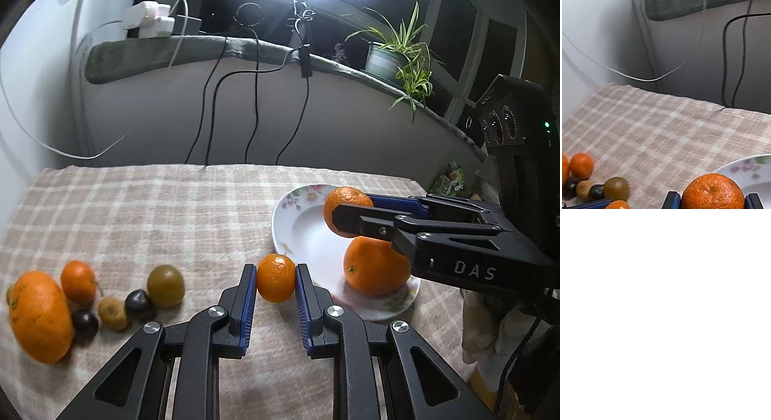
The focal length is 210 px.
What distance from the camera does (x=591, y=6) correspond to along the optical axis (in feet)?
1.504

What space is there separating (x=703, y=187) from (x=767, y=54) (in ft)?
1.142

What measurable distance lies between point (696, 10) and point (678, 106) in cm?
22.0

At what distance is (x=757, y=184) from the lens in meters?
0.180

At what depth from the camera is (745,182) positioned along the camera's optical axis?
18.3 cm

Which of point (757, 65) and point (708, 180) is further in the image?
point (757, 65)

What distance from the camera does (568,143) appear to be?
0.379 m

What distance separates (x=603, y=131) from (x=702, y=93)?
0.286 meters

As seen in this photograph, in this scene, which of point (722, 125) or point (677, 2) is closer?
point (722, 125)

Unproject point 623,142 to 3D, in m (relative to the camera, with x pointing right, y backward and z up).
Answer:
(-0.069, -0.326, -0.057)

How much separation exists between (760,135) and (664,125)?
145 millimetres

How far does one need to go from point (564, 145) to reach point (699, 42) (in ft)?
1.174

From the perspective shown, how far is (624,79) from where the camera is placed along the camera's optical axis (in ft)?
1.921

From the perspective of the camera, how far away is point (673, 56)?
0.554 m

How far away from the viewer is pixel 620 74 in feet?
1.874

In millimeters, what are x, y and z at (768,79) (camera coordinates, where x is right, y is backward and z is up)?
(207, -399, 57)

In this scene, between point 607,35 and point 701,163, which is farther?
point 607,35

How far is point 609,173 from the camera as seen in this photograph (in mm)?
281

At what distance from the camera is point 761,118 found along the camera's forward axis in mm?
285

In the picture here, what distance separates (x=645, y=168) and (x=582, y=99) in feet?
1.016

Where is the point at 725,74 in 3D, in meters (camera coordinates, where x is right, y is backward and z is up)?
(0.128, -0.458, 0.068)

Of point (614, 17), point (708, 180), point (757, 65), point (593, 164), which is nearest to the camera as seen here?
point (708, 180)

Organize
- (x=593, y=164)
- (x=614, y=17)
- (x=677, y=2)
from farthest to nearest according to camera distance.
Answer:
(x=614, y=17) > (x=677, y=2) > (x=593, y=164)
